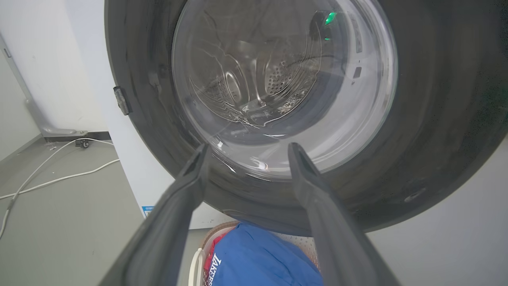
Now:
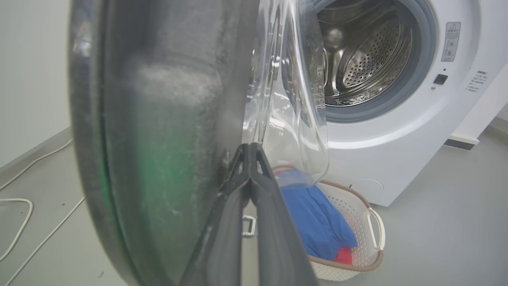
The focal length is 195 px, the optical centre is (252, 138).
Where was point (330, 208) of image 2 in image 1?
[286, 253]
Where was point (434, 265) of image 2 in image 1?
[407, 265]
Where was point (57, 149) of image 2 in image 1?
out of view
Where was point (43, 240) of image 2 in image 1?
out of view
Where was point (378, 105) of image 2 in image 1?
[304, 114]
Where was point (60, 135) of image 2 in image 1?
out of view
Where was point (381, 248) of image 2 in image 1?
out of view
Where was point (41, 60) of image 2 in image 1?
out of view
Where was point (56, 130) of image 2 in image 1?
out of view
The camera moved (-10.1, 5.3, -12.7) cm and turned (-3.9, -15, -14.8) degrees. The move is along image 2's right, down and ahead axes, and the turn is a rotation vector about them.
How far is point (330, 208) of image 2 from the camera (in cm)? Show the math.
Same point in image 1: (286, 253)
Lens distortion: small
Corrected for the turn = (286, 253) rotated by (3.9, 15, 14.8) degrees = (308, 254)
Parallax in y = 254 − 208 = 46 px
Pixels from centre = 254 − 138 = 116 px
Depth = (focal length × move down − pixels from centre × move ahead) ÷ parallax = (195 × 5.3 − 116 × (-12.7)) ÷ 46 = (1033.5 − (-1473.2)) ÷ 46 = 2506.7 ÷ 46 = 54.5 cm
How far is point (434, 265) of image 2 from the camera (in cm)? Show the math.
Same point in image 1: (407, 265)
Lens distortion: too large to triangulate
Depth ≈ 56.3 cm
